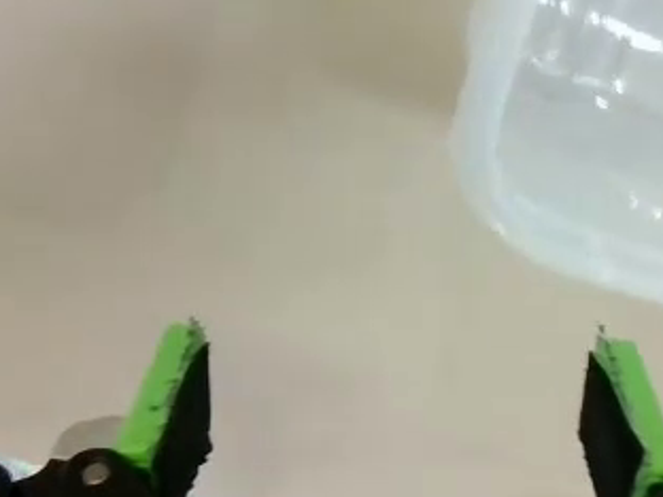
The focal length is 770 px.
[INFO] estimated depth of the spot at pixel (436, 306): 37 centimeters.
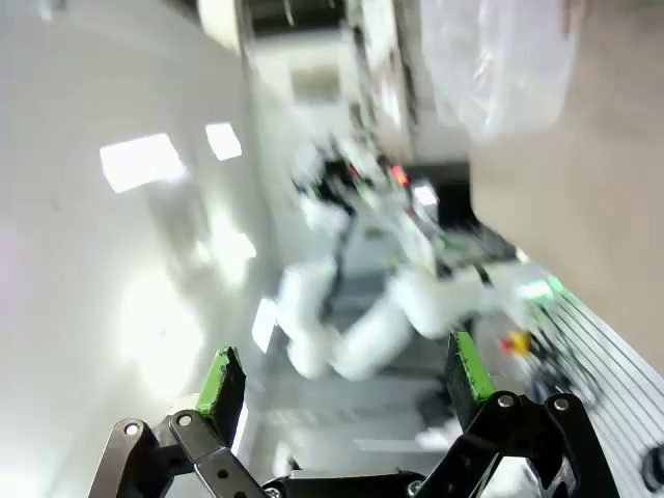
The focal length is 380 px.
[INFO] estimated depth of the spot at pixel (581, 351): 73 centimeters.
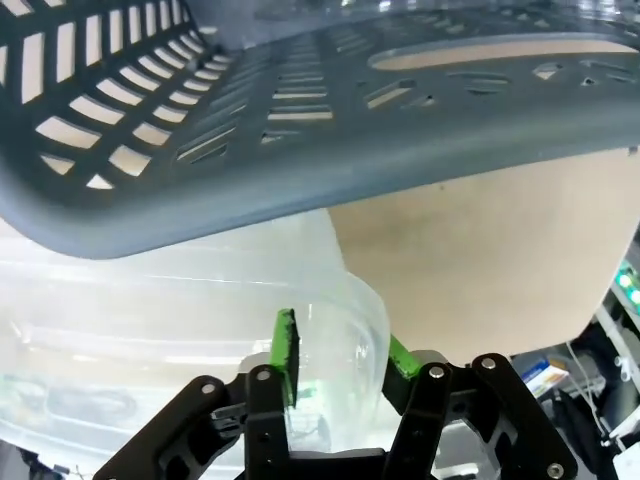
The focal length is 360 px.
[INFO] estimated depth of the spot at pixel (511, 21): 13 centimeters.
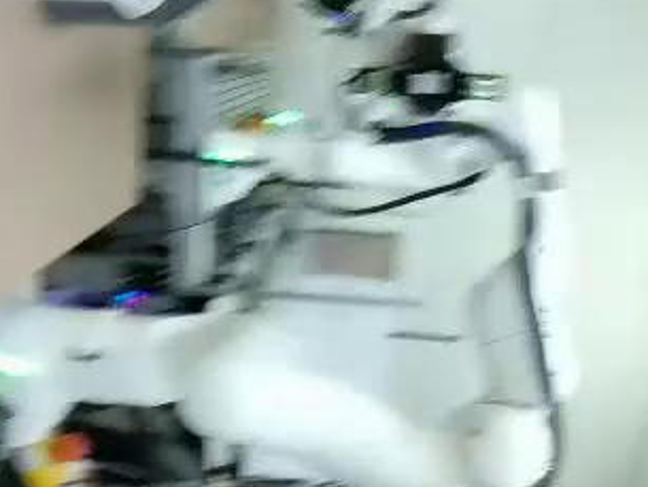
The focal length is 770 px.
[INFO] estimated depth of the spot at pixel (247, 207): 206 centimeters.
